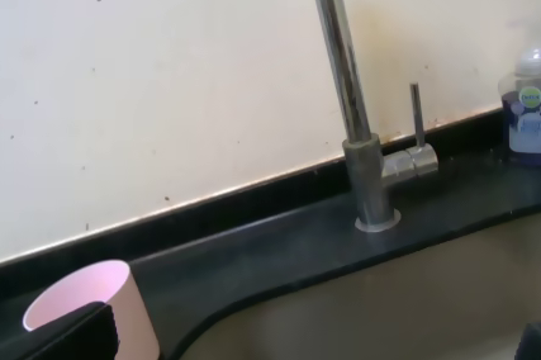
State the distance between the gripper fingertips and the faucet at 350,98. Report lengths in cm.
Answer:
30.5 centimeters
If I'm the end effector, what's the offset to the pink cup at 134,334 from my fingertips, in cm?
Answer:
13.9 centimeters left; 16.9 centimeters down; 14.6 centimeters forward
State the distance between the gripper fingertips and the soap bottle at 540,108. Report lengths in cm.
Answer:
43.6 centimeters
